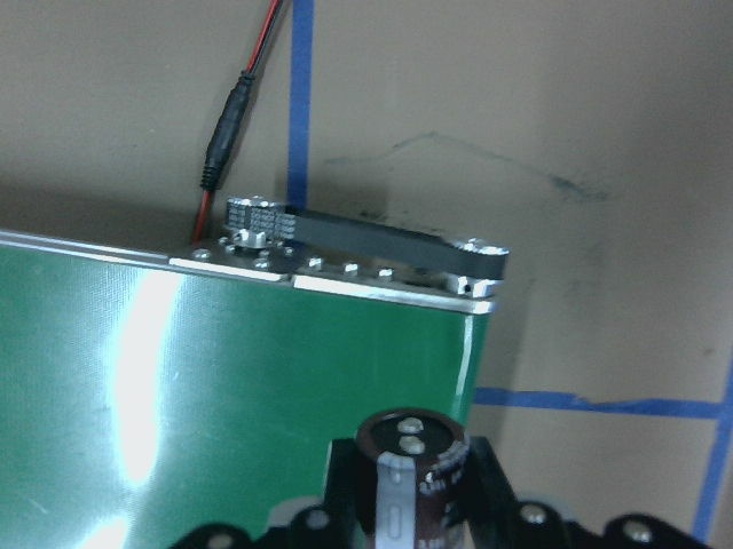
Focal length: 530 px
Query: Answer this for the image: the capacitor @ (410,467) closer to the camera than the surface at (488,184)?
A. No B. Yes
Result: B
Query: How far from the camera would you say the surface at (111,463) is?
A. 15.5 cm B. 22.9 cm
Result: B
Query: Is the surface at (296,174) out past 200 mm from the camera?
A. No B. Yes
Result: B
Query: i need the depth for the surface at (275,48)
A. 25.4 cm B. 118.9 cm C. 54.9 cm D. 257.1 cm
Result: A
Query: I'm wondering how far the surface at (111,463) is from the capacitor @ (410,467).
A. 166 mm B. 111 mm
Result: A
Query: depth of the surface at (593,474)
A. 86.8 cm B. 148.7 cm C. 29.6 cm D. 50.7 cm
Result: C
